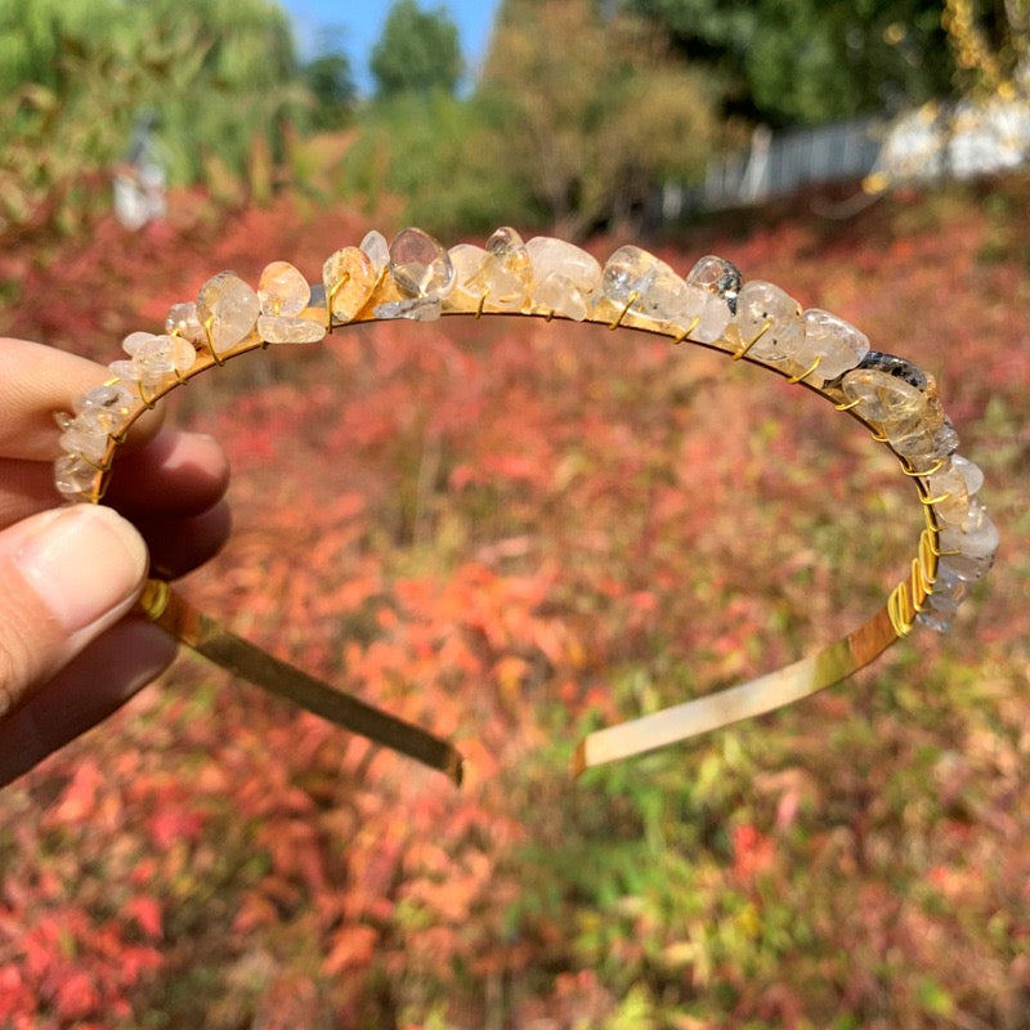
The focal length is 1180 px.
Q1. The crystal headband is how far from the camera? Use a full sentence.
A1. The crystal headband is at a depth of 169 millimeters.

Q2. Please tell me the depth of the spot at pixel (908,416) as seen from the camera. Use a full sentence.
A2. In camera coordinates, the spot at pixel (908,416) has a depth of 173 millimeters.

Q3. Camera distance of the clear quartz crystal at (644,285)? Use a full sentence.
A3. The clear quartz crystal at (644,285) appears at a camera distance of 167 millimeters.

